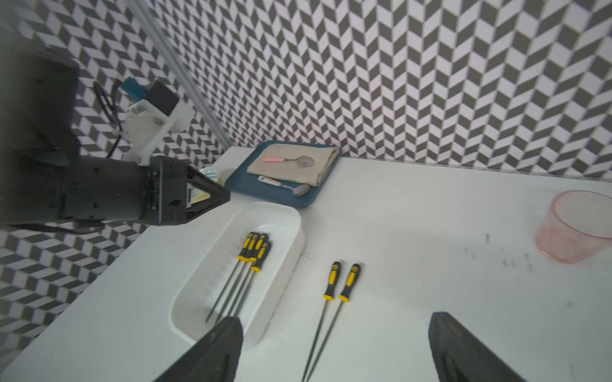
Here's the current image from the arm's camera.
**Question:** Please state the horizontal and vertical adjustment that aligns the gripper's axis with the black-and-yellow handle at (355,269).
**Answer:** 2.3 inches right, 7.0 inches down.

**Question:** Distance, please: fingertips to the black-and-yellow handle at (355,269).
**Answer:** 11.2 inches.

